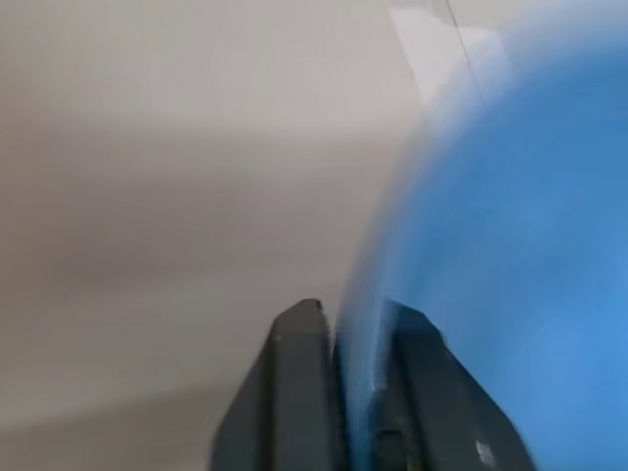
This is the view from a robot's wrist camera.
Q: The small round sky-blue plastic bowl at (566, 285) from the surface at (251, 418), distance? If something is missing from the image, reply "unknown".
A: Approximately 3.7 inches
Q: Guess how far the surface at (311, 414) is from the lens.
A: Approximately 2.5 inches
